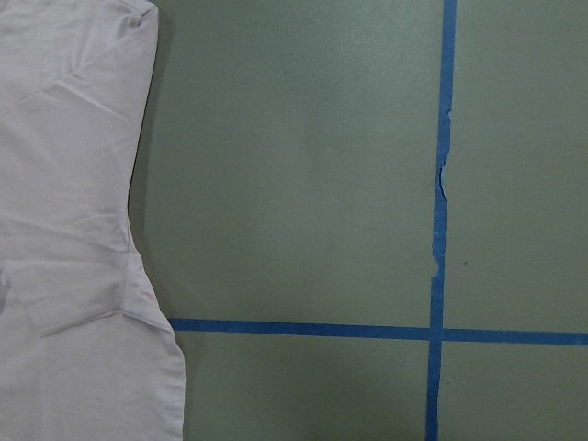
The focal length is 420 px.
How far is the point at (369, 189) from where the picture was taken?
Answer:
about 33.6 centimeters
So how far away from us is the point at (450, 241) in this picture?
Answer:
about 33.4 centimeters
Tell me the distance between the camera and the point at (387, 411).
Answer:
about 33.5 centimeters
For this image, determine the depth of the point at (271, 278).
Answer:
about 33.8 centimeters
